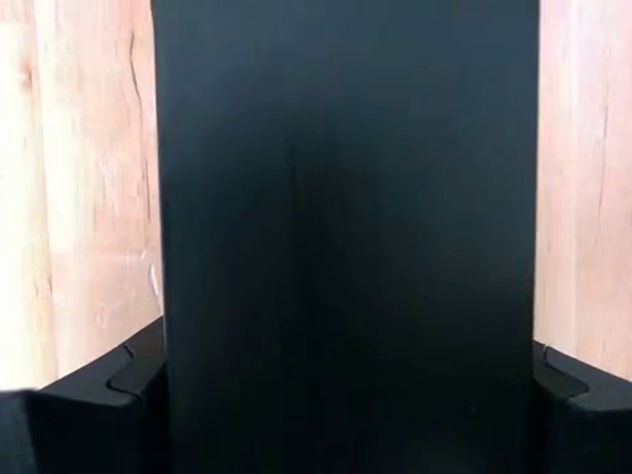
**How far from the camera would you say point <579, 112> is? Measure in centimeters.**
9.0 centimeters

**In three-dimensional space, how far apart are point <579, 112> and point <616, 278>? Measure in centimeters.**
3.5 centimeters

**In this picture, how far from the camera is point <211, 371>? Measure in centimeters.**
5.9 centimeters

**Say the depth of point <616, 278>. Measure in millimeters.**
93 millimeters

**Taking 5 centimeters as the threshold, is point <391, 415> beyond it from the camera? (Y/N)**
Y

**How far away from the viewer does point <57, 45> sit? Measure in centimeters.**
8.2 centimeters

